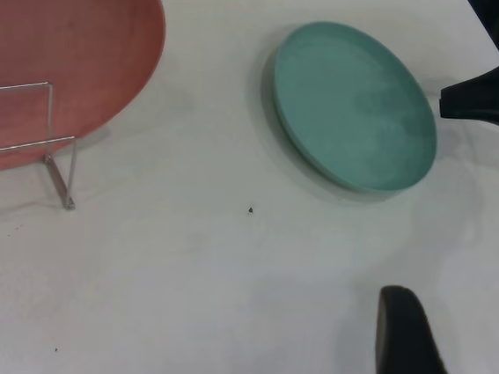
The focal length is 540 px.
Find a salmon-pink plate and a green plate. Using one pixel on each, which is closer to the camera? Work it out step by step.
Salmon-pink plate: at (91, 40), depth ≈ 34.8 cm
Green plate: at (355, 112), depth ≈ 55.2 cm
Compare the depths: 34.8 < 55.2
Answer: salmon-pink plate
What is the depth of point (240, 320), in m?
0.404
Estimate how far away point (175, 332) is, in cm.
37.8
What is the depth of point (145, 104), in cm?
44.1
